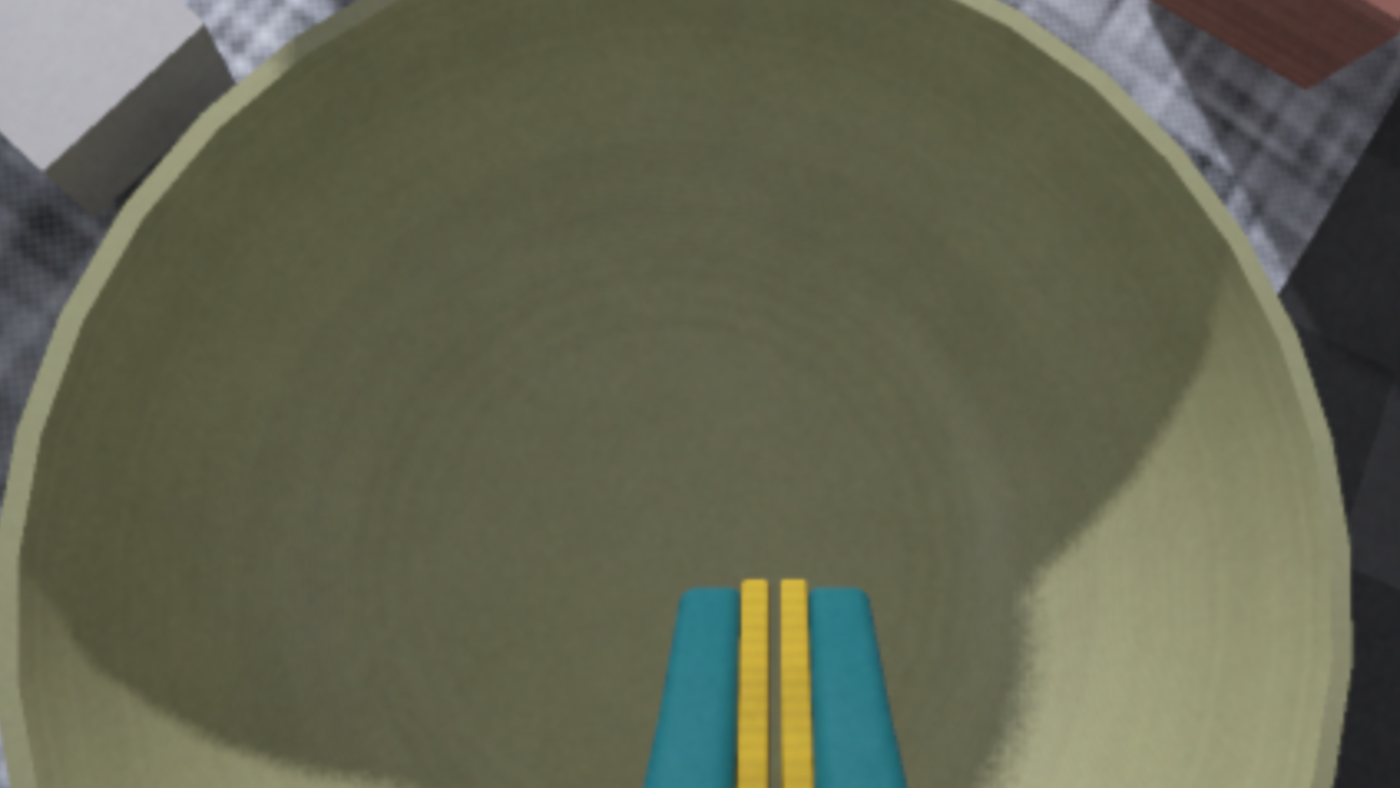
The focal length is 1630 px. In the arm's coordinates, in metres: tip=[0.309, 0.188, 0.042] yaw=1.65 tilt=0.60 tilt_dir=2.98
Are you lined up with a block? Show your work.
Block: at (67, 48)
Spot straight below the gripper: (635, 603)
Gap right in the picture ≈ -0.088 m
Gap up in the picture ≈ 0.081 m
Picture right, in the arm's axes = (cos(yaw), sin(yaw)) = (cos(1.65), sin(1.65)) = (-0.079, 0.997)
Picture up, in the arm's axes = (-sin(yaw), cos(yaw)) = (-0.997, -0.079)
Move = gap right × picture right + gap up × picture up = -0.088 × (-0.079, 0.997) + 0.081 × (-0.997, -0.079) = (-0.074, -0.094) m
Target = tip + move = (0.309, 0.188) + (-0.074, -0.094) = (0.235, 0.094) m
Distance to move = √((-0.074)² + (-0.094)²) = 0.120 m
Lined up (within 0.02 m)? 0.120 ≥ 0.02, so no
